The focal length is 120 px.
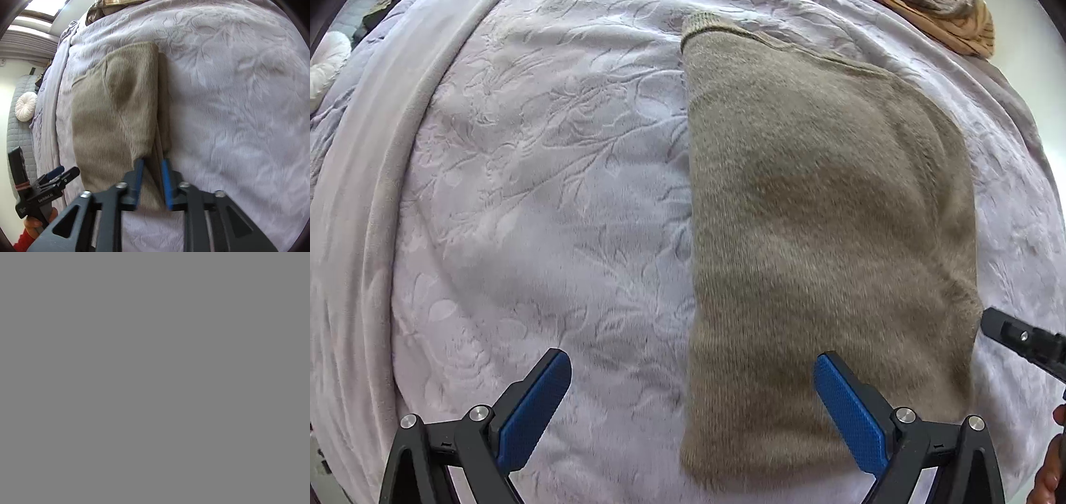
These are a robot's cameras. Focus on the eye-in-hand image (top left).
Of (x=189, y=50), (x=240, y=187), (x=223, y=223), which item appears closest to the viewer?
(x=223, y=223)

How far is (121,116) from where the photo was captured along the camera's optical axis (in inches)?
6.52

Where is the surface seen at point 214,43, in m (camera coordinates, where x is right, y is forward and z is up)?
(0.081, 0.108, 0.115)

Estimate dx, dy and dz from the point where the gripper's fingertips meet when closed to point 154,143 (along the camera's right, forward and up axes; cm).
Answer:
(0.1, 1.4, 2.3)

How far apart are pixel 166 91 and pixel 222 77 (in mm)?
78

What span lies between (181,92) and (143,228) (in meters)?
0.224

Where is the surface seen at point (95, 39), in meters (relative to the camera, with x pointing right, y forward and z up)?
(-0.181, 0.262, 0.295)

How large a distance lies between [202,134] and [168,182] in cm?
7.6

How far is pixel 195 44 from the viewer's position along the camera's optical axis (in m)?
0.123

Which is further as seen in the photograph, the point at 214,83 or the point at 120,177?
the point at 120,177

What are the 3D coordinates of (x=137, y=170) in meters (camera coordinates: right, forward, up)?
(-0.013, 0.101, -0.034)

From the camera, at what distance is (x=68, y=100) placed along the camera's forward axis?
34.3 cm

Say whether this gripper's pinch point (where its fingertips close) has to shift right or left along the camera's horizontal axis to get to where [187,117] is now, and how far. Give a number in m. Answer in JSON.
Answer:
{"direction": "right", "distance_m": 0.044}

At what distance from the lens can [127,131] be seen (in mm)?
157

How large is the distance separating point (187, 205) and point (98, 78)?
9.15 inches

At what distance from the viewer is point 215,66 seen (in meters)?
0.114

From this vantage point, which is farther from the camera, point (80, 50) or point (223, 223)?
point (80, 50)

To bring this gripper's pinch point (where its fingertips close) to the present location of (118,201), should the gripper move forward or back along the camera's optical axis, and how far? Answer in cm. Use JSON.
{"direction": "back", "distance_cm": 6.5}

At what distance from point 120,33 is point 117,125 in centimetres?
20.7

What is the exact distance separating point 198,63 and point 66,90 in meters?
0.472

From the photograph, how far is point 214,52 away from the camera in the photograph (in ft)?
0.364

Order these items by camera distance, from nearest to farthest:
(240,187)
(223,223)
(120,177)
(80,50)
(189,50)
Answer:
1. (223,223)
2. (240,187)
3. (189,50)
4. (120,177)
5. (80,50)

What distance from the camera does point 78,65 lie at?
31.4 cm

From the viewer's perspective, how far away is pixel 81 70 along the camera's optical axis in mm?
292

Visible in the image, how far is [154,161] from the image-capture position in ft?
0.470

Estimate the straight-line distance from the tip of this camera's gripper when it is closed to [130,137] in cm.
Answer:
4.8

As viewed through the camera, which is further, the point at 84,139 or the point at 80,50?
the point at 80,50
